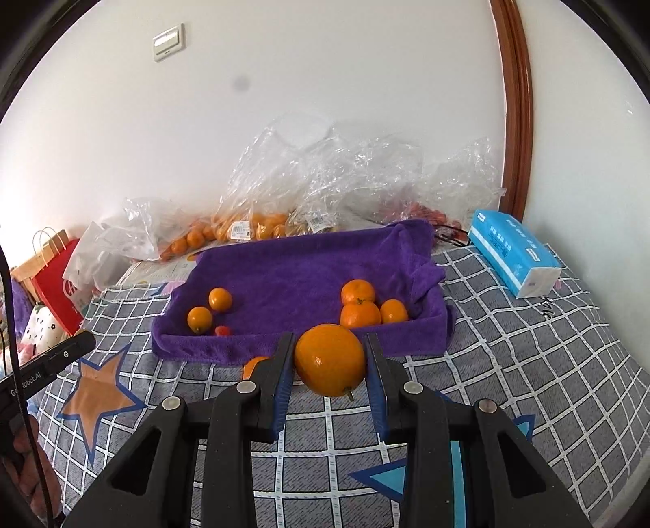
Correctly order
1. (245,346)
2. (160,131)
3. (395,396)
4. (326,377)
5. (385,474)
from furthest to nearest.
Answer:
(160,131) → (245,346) → (385,474) → (326,377) → (395,396)

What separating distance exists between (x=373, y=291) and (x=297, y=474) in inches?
8.18

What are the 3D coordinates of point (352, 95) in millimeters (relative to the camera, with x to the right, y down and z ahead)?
(46, -363, 406)

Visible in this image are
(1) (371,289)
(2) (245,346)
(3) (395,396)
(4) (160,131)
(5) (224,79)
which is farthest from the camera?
(4) (160,131)

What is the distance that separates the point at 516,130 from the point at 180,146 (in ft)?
2.558

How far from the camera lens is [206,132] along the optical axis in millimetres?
434

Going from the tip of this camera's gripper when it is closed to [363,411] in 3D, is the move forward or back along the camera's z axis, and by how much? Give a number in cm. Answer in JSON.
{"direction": "forward", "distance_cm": 6.5}

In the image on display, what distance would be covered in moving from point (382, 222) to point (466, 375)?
0.977 ft

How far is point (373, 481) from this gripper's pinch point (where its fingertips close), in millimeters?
119

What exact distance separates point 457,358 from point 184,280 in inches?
16.81

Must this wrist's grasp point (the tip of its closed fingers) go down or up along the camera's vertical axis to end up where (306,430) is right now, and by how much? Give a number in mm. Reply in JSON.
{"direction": "down", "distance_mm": 94}

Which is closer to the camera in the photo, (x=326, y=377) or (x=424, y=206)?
(x=326, y=377)

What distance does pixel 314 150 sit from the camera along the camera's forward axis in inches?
17.63

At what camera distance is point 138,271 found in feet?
1.431

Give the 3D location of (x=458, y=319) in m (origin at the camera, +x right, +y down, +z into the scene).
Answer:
(0.144, 0.047, 0.252)

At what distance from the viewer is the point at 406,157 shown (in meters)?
0.325

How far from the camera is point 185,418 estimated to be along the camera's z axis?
61 mm

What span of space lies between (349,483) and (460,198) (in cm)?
49.4

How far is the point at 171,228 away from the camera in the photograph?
41.3 cm

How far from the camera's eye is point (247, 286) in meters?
0.350

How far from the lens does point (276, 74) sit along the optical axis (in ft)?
1.223

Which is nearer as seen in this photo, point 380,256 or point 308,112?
point 380,256

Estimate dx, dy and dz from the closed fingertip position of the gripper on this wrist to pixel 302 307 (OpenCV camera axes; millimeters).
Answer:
(-34, 1, 176)

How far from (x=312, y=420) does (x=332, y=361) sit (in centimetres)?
13.4

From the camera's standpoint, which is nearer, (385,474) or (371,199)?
(385,474)

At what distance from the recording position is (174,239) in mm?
423

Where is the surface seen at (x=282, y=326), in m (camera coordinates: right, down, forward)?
(-0.055, 0.058, 0.282)
